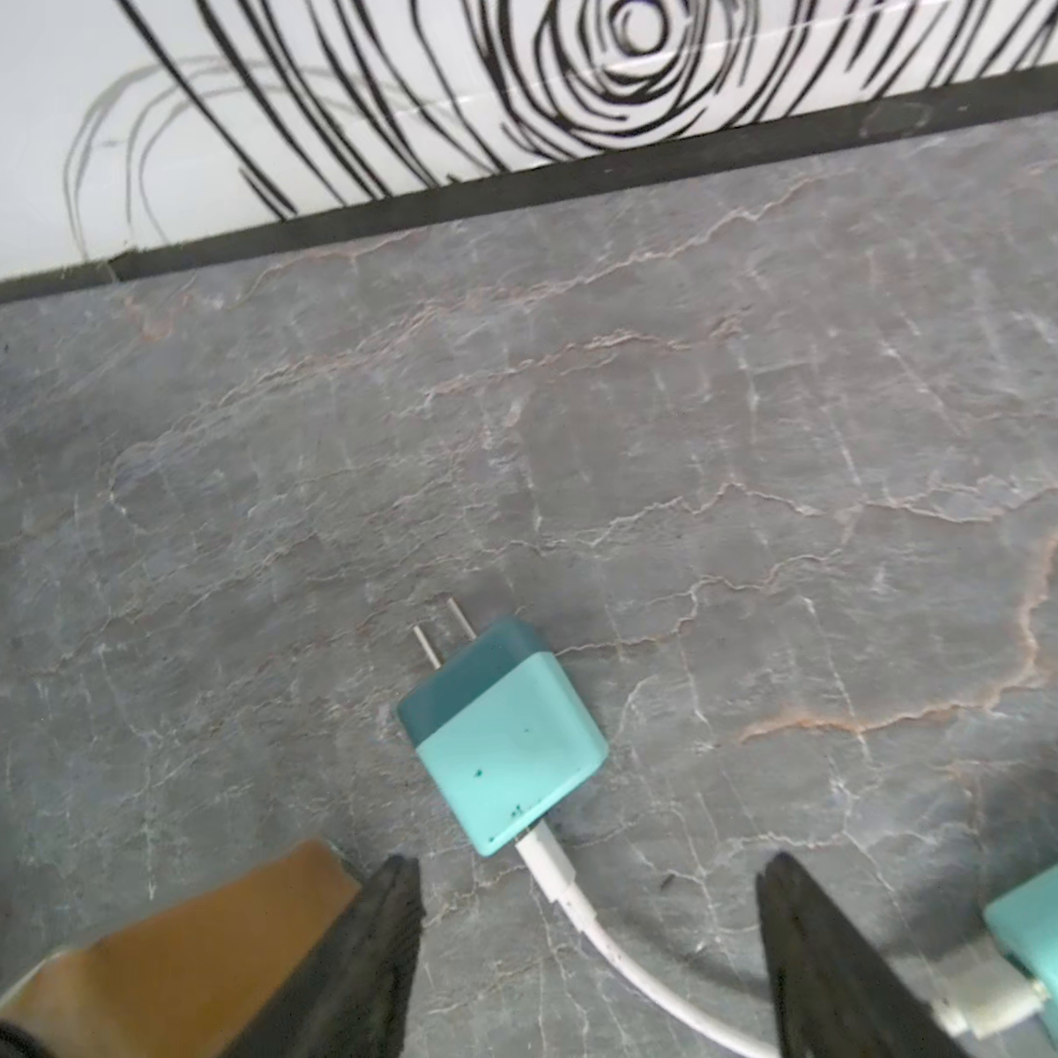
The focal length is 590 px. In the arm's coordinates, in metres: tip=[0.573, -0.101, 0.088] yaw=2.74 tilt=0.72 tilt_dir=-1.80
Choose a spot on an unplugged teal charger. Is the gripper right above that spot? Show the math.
Unplugged teal charger: pixel (503, 733)
Spot straight below the gripper: (625, 789)
Gap right in the picture ≈ -0.029 m
Gap up in the picture ≈ 0.016 m
Picture right, in the arm's axes = (cos(yaw), sin(yaw)) = (cos(2.74), sin(2.74)) = (-0.920, 0.391)
Picture up, in the arm's axes = (-sin(yaw), cos(yaw)) = (-0.391, -0.920)
Move = gap right × picture right + gap up × picture up = -0.029 × (-0.920, 0.391) + 0.016 × (-0.391, -0.920) = (0.020, -0.026) m
New position = tip + move = (0.573, -0.101) + (0.020, -0.026) = (0.593, -0.127) m
Length of the move = √(0.020² + (-0.026)²) = 0.033 m
Lined up (within 0.02 m)? 0.033 ≥ 0.02, so no
